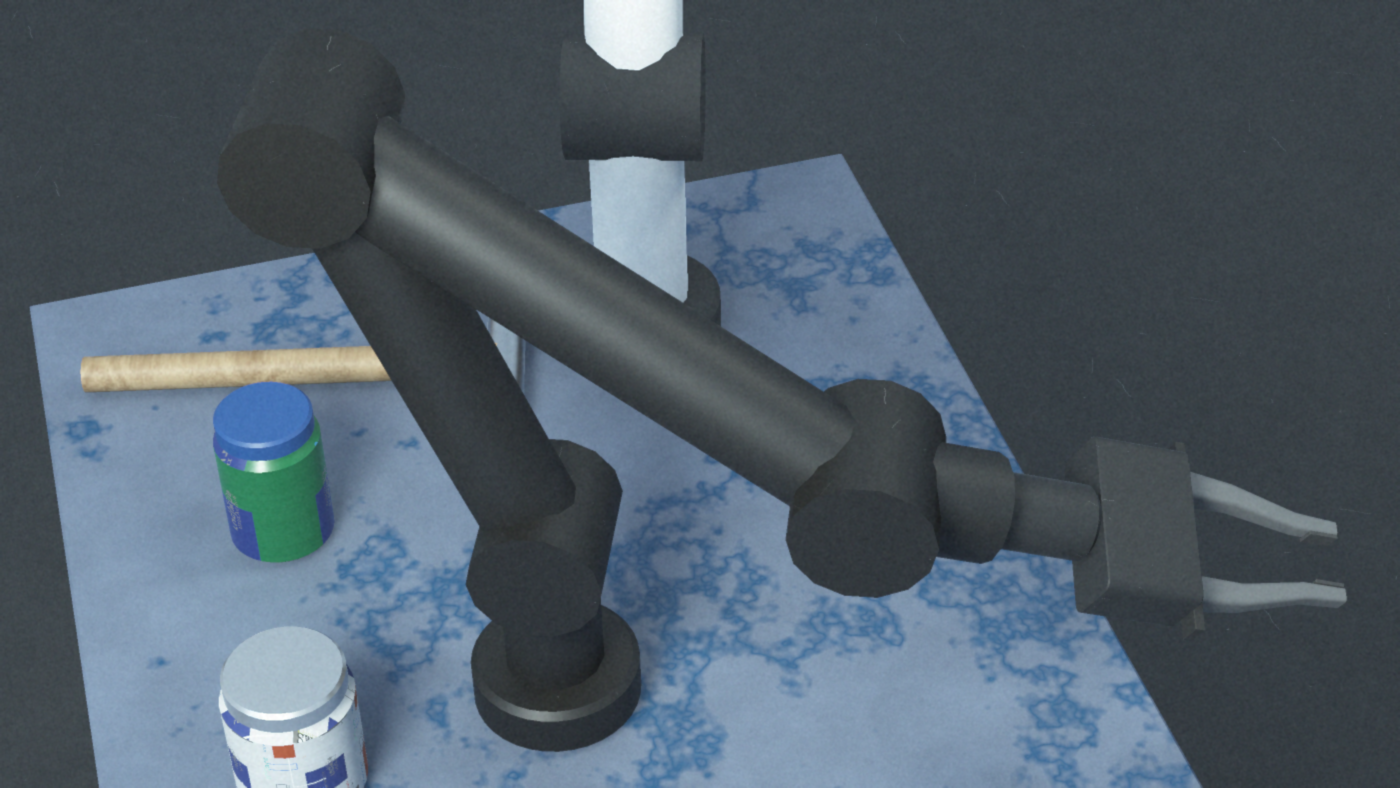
<question>Tell me if the jar at 272,472 is wider than 0.12 ft. Reply YES or NO.</question>
<answer>YES</answer>
